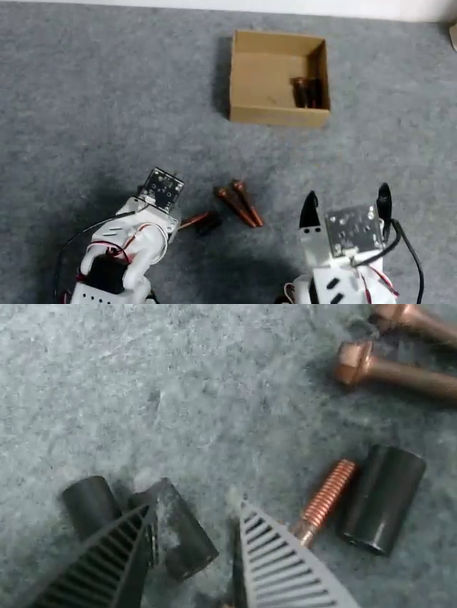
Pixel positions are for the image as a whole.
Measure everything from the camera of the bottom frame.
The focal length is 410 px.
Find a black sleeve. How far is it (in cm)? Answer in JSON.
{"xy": [382, 498], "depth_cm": 13.0}
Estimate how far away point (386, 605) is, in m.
0.13
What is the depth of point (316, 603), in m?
0.08
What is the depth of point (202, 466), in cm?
15.7
